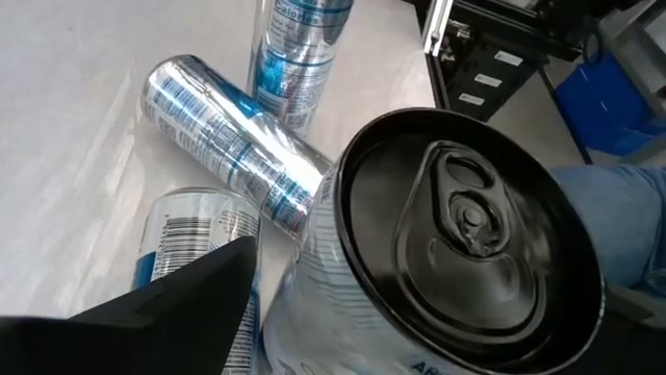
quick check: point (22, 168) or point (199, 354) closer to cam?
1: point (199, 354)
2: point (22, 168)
1

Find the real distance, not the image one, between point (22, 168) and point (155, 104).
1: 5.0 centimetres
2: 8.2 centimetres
2

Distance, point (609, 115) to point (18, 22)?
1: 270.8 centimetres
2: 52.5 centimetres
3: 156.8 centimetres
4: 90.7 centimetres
1

